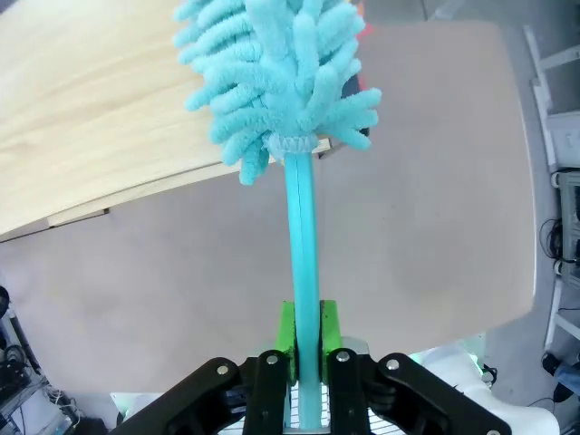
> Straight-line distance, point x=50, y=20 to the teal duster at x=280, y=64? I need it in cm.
21.3 centimeters
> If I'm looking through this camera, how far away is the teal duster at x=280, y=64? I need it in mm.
108 millimeters
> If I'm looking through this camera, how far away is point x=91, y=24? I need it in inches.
6.6 inches
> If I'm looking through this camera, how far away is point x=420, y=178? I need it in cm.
51.4 centimeters
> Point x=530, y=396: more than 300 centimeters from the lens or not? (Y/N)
N
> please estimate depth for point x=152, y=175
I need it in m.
0.184 meters
